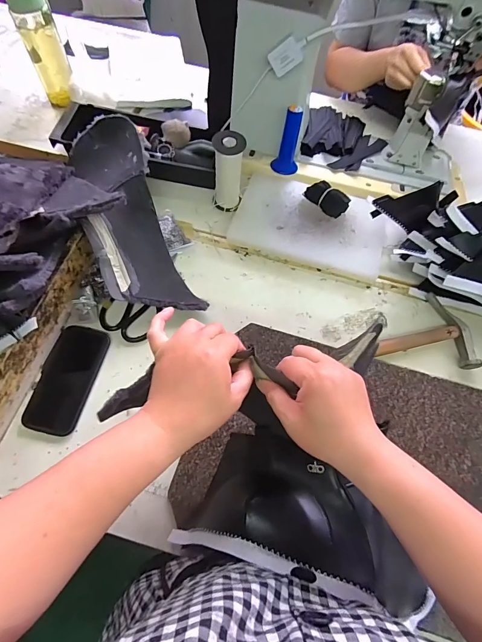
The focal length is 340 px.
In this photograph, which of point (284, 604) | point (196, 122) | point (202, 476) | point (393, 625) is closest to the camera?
point (393, 625)

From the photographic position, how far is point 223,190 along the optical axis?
26.27 inches

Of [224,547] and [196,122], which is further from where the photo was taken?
[196,122]

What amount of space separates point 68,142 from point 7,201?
262 millimetres

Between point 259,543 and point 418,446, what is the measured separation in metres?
0.309

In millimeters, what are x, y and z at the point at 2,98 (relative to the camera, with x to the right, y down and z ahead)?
(-590, -549, 838)

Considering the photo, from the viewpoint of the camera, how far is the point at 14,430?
52.0cm

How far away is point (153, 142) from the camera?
0.720 m

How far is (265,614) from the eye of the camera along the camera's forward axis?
0.843 ft

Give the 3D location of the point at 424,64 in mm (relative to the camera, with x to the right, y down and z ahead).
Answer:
(370, -517, 684)

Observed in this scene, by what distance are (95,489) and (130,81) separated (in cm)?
94.3

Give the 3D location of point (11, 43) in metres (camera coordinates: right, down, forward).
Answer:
(-0.629, -0.759, 0.928)

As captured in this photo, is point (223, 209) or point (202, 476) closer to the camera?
point (202, 476)

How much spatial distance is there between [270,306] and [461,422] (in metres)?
0.358

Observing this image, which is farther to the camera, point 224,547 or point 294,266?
point 294,266

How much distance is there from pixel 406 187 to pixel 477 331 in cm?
34.8

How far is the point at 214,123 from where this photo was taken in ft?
2.458

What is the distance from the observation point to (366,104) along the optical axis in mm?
904

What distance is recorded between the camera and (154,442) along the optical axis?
27.0 centimetres

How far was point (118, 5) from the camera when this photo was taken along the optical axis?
4.999 ft

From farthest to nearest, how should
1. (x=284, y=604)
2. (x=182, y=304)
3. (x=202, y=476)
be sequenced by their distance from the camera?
(x=182, y=304) > (x=202, y=476) > (x=284, y=604)

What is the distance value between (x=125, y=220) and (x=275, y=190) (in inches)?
12.47

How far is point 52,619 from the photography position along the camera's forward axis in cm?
100.4
